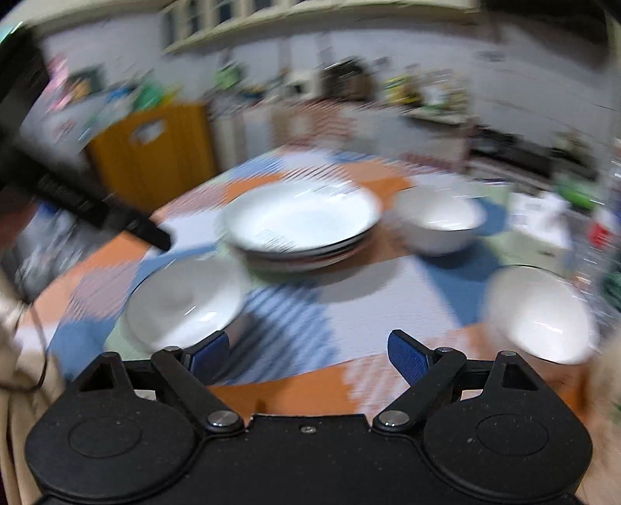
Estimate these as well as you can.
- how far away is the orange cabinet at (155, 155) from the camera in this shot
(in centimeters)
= 67.6
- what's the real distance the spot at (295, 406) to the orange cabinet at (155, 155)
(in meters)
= 0.752
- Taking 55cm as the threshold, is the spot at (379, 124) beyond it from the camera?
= yes
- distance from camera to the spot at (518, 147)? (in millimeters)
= 1013
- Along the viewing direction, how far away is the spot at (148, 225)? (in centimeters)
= 16.0
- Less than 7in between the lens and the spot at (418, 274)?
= no
